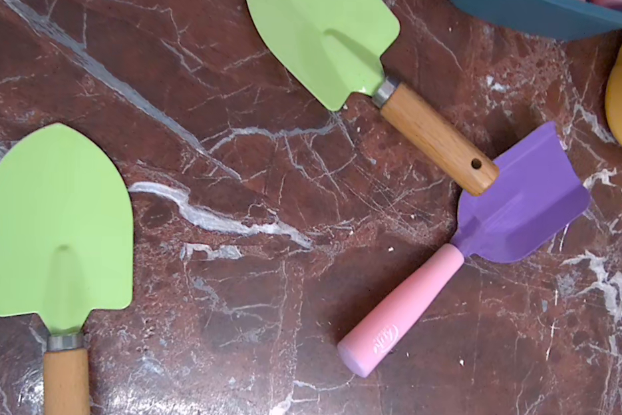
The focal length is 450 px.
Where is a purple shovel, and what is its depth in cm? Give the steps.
Pixel: (534, 200)
Endpoints: (358, 324), (569, 163)
Apparent size = sqrt((569 - 358)**2 + (324 - 163)**2) = 265 px
Real size ~ 18.4 cm
Depth = focal length * real size / apparent size = 450 * 18.4 / 265 = 31.2 cm
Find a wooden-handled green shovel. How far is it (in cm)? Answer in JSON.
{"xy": [55, 203], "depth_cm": 24.3}
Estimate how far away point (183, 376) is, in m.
0.276
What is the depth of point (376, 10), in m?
0.275
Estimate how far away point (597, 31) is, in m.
0.276
